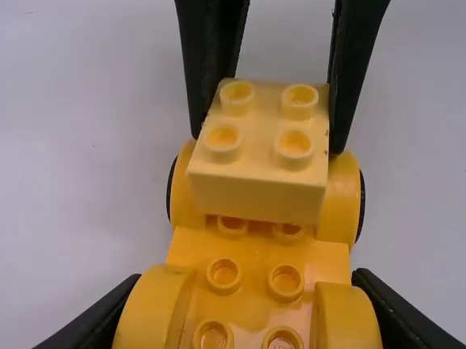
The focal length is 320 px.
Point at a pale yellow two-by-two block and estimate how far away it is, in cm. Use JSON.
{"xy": [257, 184], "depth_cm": 7.4}
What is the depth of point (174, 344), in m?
0.071
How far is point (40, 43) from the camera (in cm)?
19.8
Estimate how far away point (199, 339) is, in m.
0.076
